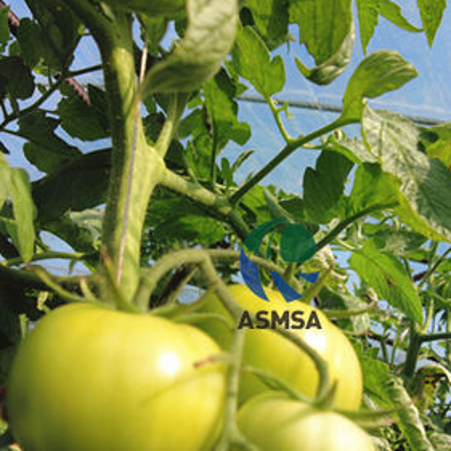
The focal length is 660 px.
Could you check if the large green tomato at (116, 398) is closer to the camera than 40 centimeters?
1) No 2) Yes
=> 2) Yes
Is it the tomato cluster at (180, 398) or point (440, 219) that's closer to the camera?
1) point (440, 219) 2) the tomato cluster at (180, 398)
=> 2) the tomato cluster at (180, 398)
camera to point (159, 430) distance pls
1) 11.4 centimeters 2) 20.7 centimeters
=> 2) 20.7 centimeters
How far does point (134, 426) lie from the point of view of this shot?
1) 34.3 centimeters 2) 20.4 centimeters
=> 2) 20.4 centimeters
How far into the scene is point (138, 353), counting from the camera?
1) 14.1 centimeters 2) 20.6 centimeters
=> 2) 20.6 centimeters
How far do you reckon the large green tomato at (116, 398) is from the tomato cluster at (180, 398)?
1) 4.0 centimeters 2) 2.0 centimeters 3) 8.0 centimeters
=> 2) 2.0 centimeters
Please compute the straight-line distance between point (138, 353) and point (134, 426).
1) 4.8 centimeters 2) 2.2 centimeters
=> 2) 2.2 centimeters
